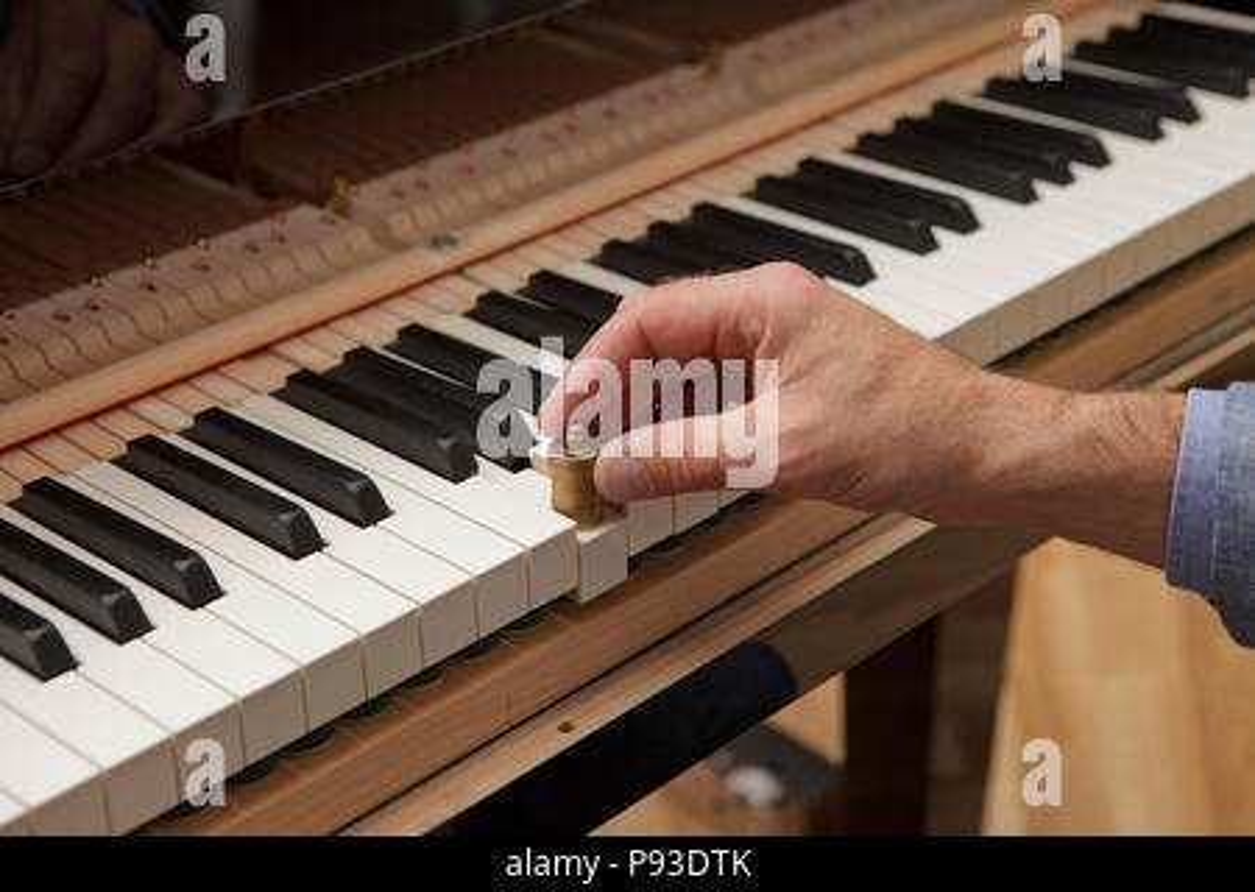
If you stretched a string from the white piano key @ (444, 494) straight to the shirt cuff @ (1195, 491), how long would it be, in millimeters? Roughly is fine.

around 272 mm

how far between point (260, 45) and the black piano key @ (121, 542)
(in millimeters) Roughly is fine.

around 221 mm

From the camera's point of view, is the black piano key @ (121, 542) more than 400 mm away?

yes

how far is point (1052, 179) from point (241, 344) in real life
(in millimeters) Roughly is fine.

around 367 mm

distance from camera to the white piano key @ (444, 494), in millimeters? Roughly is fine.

around 960 mm

